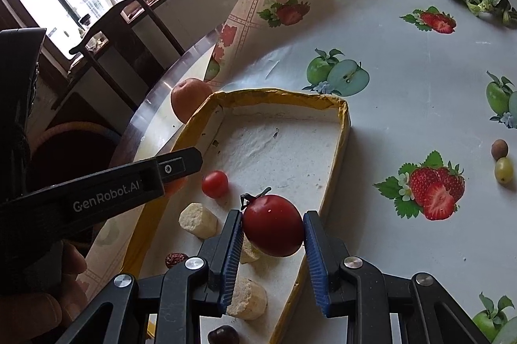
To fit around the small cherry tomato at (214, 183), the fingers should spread 3 centimeters.
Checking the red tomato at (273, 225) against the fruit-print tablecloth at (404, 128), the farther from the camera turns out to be the fruit-print tablecloth.
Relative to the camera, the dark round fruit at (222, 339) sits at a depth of 16 centimeters.
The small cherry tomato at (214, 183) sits 26 centimeters from the camera.
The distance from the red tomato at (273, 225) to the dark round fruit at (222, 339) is 15 centimeters.
